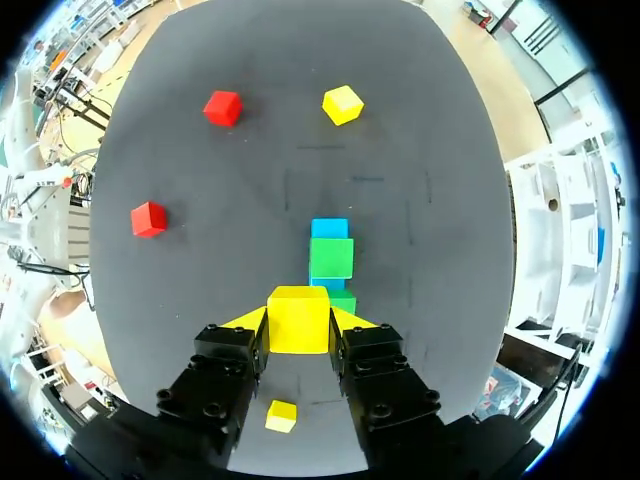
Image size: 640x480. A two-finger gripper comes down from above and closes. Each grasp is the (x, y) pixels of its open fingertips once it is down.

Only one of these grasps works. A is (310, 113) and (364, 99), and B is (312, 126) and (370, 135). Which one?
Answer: A

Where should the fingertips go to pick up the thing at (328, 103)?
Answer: [[312, 113], [369, 106]]

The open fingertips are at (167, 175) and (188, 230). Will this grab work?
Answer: No

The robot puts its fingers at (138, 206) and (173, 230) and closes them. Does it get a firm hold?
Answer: Yes

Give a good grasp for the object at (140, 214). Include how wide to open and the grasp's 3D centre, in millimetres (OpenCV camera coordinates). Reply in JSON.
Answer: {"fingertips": [[151, 197], [155, 246]], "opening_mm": 60, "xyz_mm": [-180, -14, 200]}

